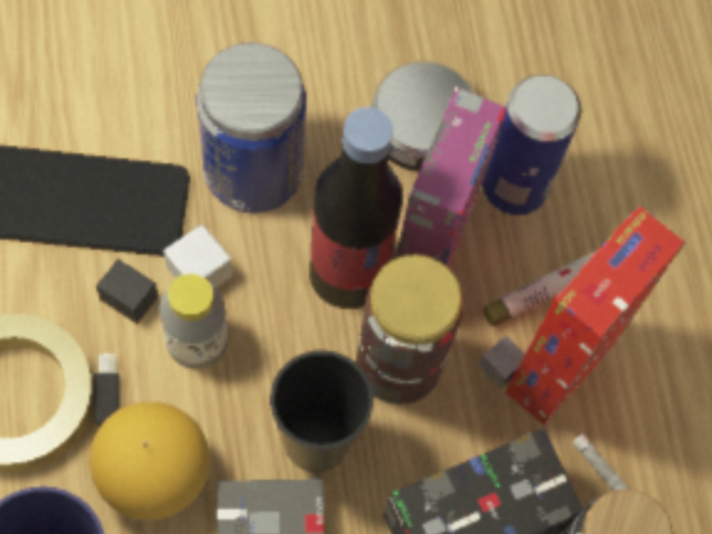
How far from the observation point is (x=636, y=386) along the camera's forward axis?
3.468 ft

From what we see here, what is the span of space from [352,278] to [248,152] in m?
0.115

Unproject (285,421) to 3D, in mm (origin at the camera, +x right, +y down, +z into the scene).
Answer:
(-50, 110, 999)

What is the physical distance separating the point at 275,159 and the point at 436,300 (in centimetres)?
17.4

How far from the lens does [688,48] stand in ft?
3.859

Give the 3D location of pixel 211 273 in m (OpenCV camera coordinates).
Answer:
(-0.105, 0.005, 1.036)

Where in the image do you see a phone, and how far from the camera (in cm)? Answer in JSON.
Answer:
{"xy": [80, 201], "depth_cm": 107.9}

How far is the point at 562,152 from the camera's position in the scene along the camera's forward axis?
1.016m

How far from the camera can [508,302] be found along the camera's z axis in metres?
1.059

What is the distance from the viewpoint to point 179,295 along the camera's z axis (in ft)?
3.158

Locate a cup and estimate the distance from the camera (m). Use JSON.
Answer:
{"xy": [320, 409], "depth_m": 1.026}

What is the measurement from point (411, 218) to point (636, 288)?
16.8 centimetres

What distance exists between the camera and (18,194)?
42.46 inches

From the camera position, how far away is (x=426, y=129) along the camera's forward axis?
1.091 metres

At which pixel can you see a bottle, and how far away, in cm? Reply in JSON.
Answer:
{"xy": [194, 322], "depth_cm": 97.2}

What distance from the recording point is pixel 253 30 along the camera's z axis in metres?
1.156
